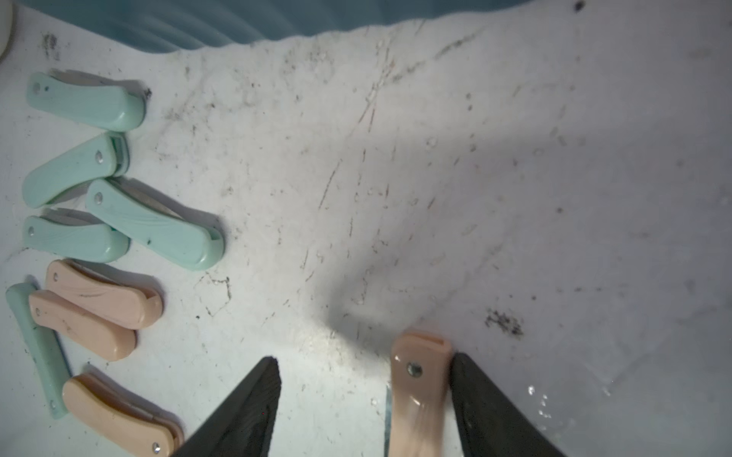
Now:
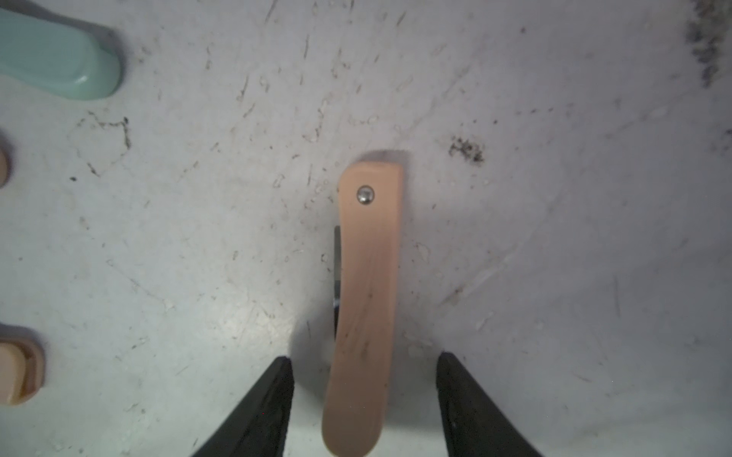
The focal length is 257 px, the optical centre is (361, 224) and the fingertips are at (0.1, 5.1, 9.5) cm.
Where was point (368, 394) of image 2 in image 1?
out of view
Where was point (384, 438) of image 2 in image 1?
out of view
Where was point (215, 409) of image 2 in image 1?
out of view
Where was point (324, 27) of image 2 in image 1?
[365, 212]
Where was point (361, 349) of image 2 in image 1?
out of view
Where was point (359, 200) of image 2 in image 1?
[408, 373]
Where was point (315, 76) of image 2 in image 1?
[359, 251]
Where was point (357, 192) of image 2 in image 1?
[406, 365]
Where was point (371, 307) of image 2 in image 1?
out of view
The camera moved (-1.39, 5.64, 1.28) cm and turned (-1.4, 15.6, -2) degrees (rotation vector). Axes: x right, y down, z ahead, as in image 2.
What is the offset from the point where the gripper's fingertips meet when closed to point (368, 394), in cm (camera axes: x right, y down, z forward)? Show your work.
Match in image 1: out of view, so can't triangulate
Depth: about 8.9 cm
Right of the camera: about 0.3 cm
Down from the camera: about 5.5 cm
From the fingertips = (right, down, depth) - fingertips = (0.3, 5.5, 8.9) - (0.1, 5.1, 9.5) = (0.2, 0.4, -0.6) cm
Would closing now pinch that exact spot? yes
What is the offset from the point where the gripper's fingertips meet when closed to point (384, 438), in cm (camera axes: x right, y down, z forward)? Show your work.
Match in image 1: out of view, so can't triangulate
Depth: about 10.2 cm
Right of the camera: about 0.9 cm
Down from the camera: about 7.9 cm
From the fingertips = (right, down, depth) - fingertips = (0.9, 7.9, 10.2) - (0.1, 5.1, 9.5) = (0.8, 2.8, 0.7) cm
Would closing now pinch that exact spot? no
